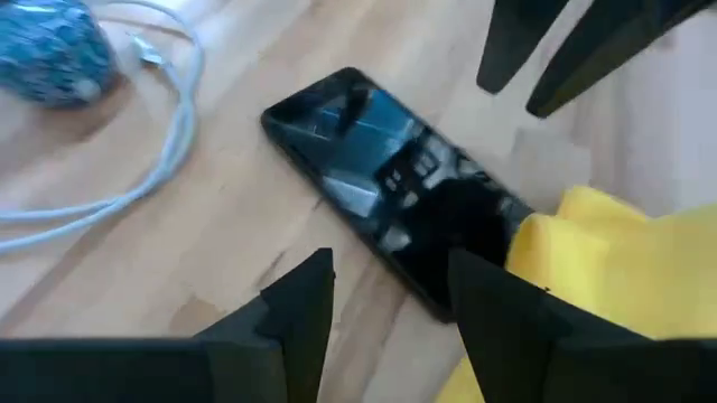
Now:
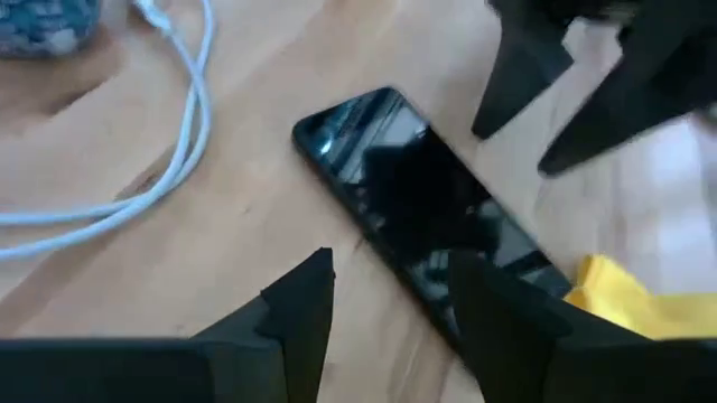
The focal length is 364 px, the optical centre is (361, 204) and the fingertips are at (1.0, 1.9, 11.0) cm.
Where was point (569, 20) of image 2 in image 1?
out of view
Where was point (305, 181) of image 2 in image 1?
[272, 159]
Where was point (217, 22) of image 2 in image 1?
[203, 50]
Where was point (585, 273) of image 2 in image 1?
[563, 204]
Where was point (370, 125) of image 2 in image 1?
[331, 103]
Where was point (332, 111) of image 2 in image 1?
[295, 96]
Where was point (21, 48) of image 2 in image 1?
[60, 98]
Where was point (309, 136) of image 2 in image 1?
[275, 120]
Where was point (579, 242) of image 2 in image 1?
[563, 178]
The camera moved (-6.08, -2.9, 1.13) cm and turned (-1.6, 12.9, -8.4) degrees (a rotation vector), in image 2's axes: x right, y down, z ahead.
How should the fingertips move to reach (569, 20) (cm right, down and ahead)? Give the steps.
Same point in image 1: out of view, so can't triangulate
Estimated depth ≈ 19.0 cm
Right of the camera ≈ 11.0 cm
Down from the camera ≈ -9.8 cm
From the fingertips = (right, down, depth) - fingertips = (11.0, -9.8, 19.0) - (1.0, 1.9, 11.0) = (10.0, -11.7, 8.0) cm
Between the fingers? no
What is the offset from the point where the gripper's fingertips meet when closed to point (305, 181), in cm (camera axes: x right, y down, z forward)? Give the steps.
Same point in image 1: (272, 159)
Lens distortion: small
With the camera's turn undone = (272, 159) rotated by (1.6, -12.9, 8.4) degrees = (187, 124)
Parallax in x = 187 - 305 = -118 px
Pixels from centre = 187 - 361 = -174 px
Depth = (focal length × move right - pixels from centre × move ahead) / parallax = (364 × (-6.08) - (-174) × 1.13) / (-118) = (-2213.12 - (-196.62)) / (-118) = -2016.5 / (-118) = 17.1 cm
Right of the camera = (x - centre x) × depth / focal length = (305 - 361) × 17.1 / 364 = -2.6 cm
Down from the camera = (y - centre y) × depth / focal length = (181 - 204) × 17.1 / 364 = -1.1 cm
From the fingertips = (right, down, depth) - fingertips = (-2.6, -1.1, 17.1) - (1.0, 1.9, 11.0) = (-3.6, -3.0, 6.1) cm
Between the fingers? no
